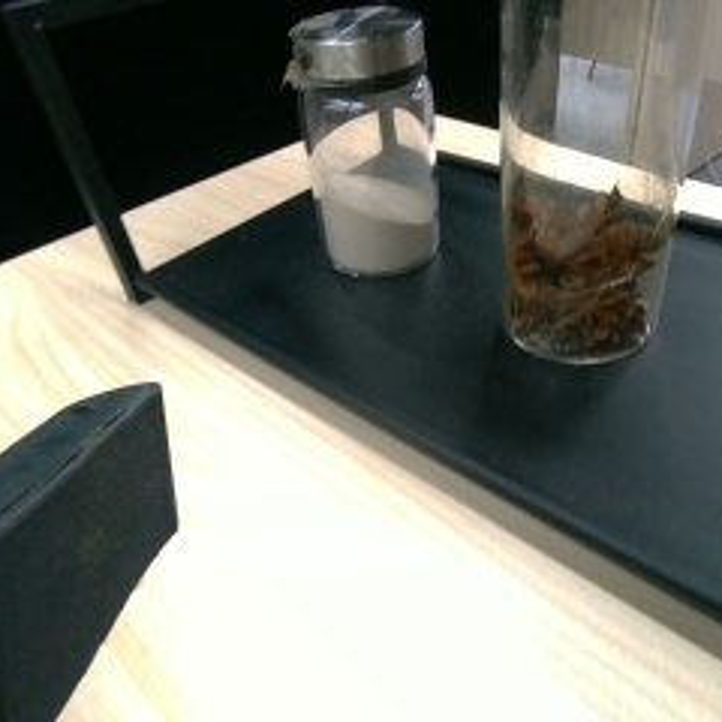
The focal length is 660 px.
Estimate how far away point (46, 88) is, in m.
0.263
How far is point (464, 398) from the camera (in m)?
0.250
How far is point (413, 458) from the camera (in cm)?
23.9
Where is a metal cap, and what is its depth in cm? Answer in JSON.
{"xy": [359, 43], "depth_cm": 25.0}
